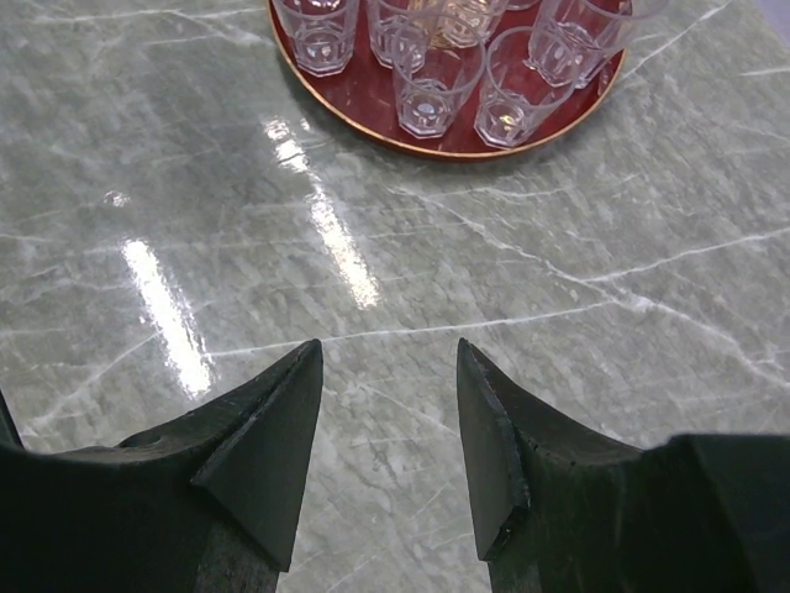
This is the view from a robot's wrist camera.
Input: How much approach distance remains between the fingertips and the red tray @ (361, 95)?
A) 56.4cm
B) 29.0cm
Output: B)
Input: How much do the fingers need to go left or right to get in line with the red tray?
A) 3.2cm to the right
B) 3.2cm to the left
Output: B)
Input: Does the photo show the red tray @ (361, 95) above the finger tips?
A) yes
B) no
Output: A)
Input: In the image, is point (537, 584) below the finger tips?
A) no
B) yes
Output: B)
